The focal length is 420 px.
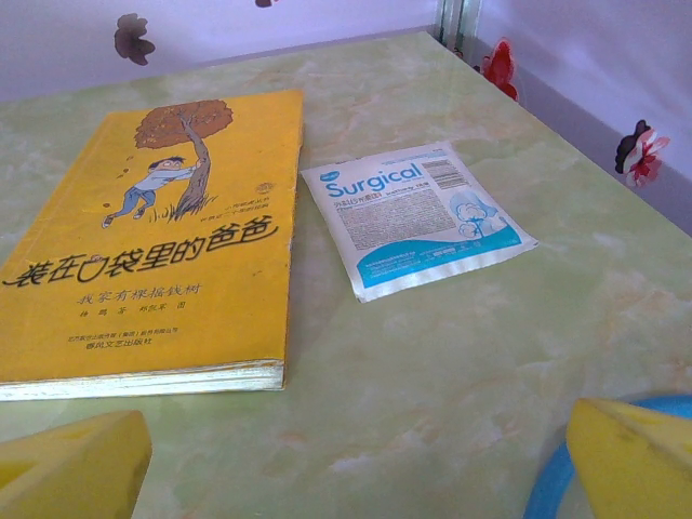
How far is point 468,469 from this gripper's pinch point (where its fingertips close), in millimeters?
77

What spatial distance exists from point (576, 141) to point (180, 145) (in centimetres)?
30.8

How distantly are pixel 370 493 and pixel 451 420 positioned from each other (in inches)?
1.58

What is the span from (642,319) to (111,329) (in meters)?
0.230

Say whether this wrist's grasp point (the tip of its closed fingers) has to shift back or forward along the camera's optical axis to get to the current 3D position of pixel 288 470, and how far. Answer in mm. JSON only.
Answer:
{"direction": "forward", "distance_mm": 55}

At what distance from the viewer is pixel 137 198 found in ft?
0.755

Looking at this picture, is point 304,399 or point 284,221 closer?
point 304,399

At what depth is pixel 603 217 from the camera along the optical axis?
23.3 centimetres

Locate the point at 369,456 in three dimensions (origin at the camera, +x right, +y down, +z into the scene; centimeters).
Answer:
(0.7, 7.1, 15.1)

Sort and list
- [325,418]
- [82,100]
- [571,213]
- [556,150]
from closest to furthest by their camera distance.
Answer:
[325,418] → [571,213] → [556,150] → [82,100]

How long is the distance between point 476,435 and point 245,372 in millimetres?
89

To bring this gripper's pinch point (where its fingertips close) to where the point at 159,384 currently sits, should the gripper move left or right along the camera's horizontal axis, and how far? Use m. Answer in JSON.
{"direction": "left", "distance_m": 0.075}

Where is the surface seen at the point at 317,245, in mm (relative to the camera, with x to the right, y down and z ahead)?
(-17, -7, 223)

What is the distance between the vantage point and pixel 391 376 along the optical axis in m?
0.171

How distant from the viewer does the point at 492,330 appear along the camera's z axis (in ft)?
0.608

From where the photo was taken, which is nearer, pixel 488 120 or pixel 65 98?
pixel 488 120

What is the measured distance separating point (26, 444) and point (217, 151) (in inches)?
8.07

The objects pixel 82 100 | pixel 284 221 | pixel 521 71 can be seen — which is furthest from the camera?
pixel 521 71

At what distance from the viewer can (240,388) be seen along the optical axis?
165 mm

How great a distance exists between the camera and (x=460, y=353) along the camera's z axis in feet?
0.584

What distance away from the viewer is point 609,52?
30.3 cm

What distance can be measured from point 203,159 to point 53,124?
6.32 inches

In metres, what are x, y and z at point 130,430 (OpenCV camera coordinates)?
(-0.046, 0.036, 0.088)

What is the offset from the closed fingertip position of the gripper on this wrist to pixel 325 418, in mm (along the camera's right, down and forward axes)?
(-11, 24, 67)

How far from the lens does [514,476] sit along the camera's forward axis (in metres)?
0.145

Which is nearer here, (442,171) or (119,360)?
(119,360)

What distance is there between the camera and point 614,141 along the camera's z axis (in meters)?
0.316
